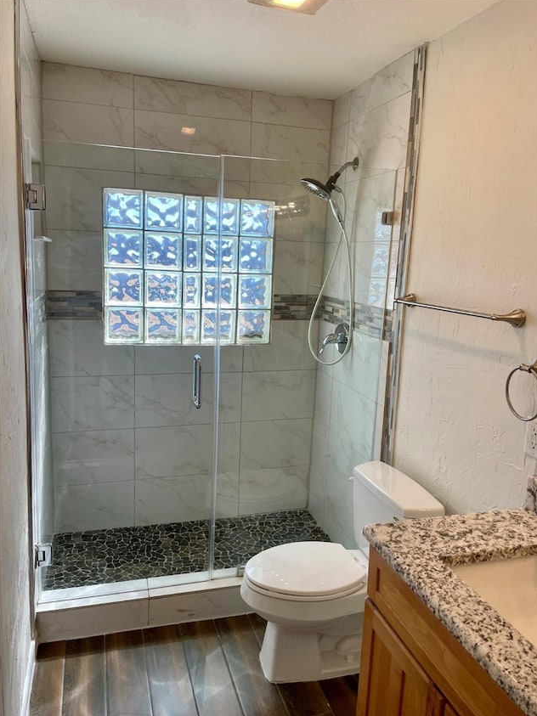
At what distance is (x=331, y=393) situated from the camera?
109 inches

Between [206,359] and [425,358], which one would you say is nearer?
[425,358]

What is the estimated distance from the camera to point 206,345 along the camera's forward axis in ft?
9.25

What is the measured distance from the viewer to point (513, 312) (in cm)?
162

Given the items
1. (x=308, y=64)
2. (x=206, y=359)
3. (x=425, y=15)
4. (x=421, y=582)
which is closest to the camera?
(x=421, y=582)

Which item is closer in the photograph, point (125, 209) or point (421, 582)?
point (421, 582)

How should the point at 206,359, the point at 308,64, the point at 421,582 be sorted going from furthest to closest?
the point at 206,359 > the point at 308,64 > the point at 421,582

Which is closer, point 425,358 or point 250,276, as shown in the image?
point 425,358

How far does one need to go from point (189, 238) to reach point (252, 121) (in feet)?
2.28

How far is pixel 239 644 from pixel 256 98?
100 inches

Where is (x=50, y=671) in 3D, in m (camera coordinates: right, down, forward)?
(-0.81, 1.17, 2.06)

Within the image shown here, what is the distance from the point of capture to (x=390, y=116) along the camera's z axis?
2.36 meters

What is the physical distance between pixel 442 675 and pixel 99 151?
243cm

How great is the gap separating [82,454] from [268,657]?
4.41 ft

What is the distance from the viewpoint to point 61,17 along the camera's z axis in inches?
79.4

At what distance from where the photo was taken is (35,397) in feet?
7.13

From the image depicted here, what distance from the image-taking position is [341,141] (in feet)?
9.32

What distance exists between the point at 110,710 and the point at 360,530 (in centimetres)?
109

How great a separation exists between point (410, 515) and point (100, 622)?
53.4 inches

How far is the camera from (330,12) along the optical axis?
1.88m

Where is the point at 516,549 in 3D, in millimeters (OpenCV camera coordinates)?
(594, 461, 1325)

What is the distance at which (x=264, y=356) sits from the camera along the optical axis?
2.75 metres

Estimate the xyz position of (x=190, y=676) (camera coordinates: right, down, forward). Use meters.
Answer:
(-0.29, 1.19, 2.07)
